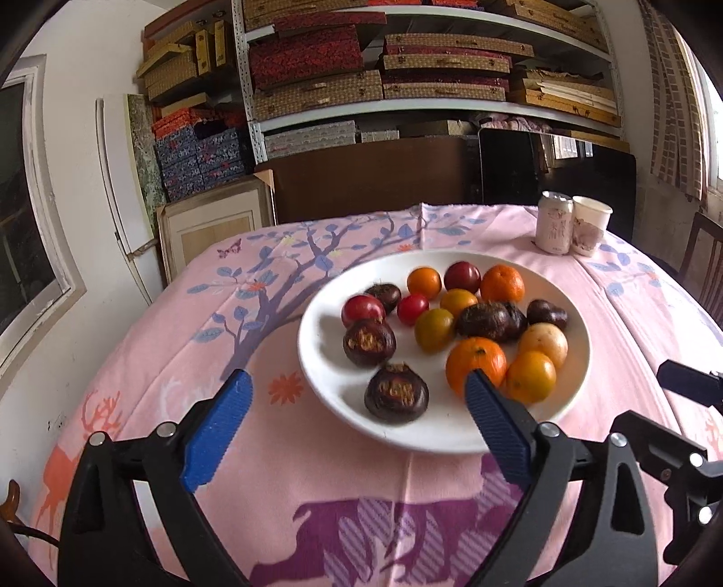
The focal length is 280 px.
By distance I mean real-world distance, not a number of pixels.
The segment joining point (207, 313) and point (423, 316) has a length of 27.7 cm.
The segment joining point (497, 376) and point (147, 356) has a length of 35.7 cm.
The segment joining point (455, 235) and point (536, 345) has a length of 29.2 cm.
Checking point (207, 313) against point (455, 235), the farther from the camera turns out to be point (455, 235).
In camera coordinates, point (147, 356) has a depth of 25.8 cm.
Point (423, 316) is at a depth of 21.8 cm.
